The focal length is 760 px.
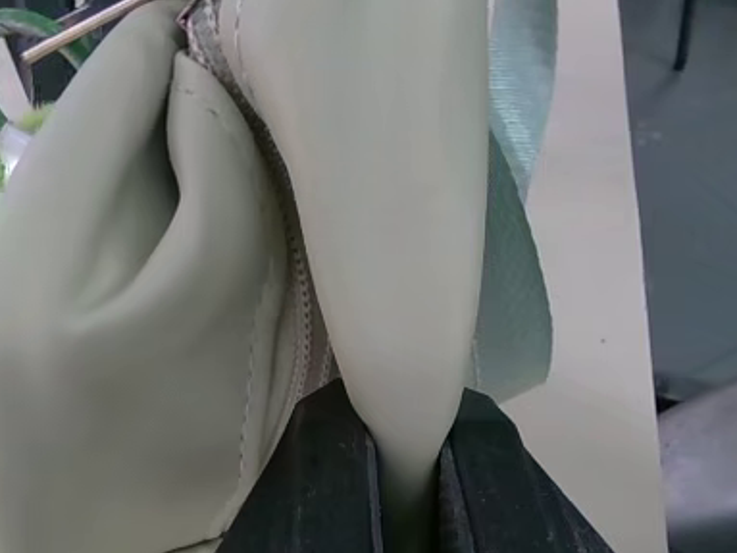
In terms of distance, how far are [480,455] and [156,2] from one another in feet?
0.219

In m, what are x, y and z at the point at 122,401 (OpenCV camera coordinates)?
(-0.029, 0.015, 0.087)

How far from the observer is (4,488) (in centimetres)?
8.6

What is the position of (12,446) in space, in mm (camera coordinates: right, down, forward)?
(-41, 19, 83)

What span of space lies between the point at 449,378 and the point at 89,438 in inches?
1.75

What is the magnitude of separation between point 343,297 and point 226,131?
0.026 m

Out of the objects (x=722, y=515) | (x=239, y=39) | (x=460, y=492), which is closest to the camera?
(x=460, y=492)

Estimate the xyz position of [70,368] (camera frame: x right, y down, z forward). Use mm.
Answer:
(-33, 10, 81)

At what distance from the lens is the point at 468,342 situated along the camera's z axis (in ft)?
0.246

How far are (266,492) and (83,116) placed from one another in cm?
4.9

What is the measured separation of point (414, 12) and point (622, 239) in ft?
0.716

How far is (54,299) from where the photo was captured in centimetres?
8.0

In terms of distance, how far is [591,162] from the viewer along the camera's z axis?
0.312 metres

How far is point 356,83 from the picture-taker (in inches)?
3.20

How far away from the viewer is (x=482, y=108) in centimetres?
8.3

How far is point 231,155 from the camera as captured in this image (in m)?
0.088

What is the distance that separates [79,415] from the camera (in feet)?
0.279

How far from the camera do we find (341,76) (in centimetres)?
8.2

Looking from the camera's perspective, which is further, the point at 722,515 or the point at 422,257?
the point at 722,515

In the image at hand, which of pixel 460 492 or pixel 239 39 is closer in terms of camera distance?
pixel 460 492

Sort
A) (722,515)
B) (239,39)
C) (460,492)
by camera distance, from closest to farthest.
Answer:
(460,492) → (239,39) → (722,515)

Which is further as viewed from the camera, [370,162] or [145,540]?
[145,540]

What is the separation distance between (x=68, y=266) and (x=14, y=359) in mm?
12
